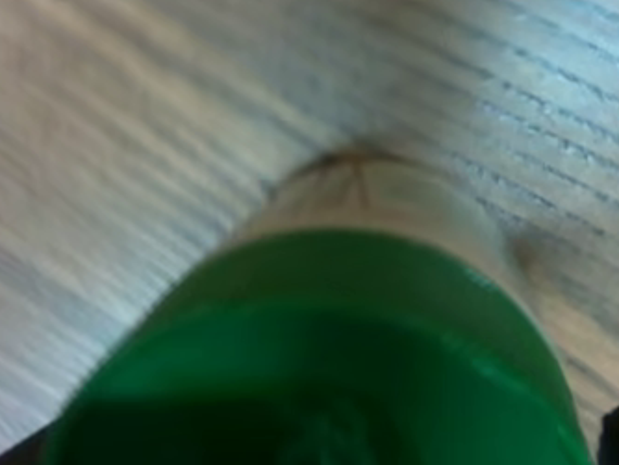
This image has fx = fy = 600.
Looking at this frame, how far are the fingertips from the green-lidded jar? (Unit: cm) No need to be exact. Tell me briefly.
Something like 4 cm.
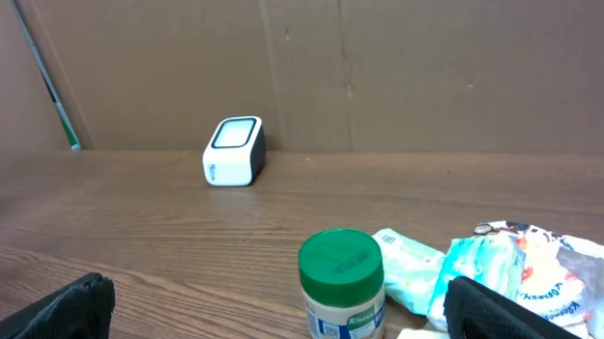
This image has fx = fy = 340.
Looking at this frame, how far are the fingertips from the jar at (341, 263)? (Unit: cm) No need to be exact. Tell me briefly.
Something like 17 cm.
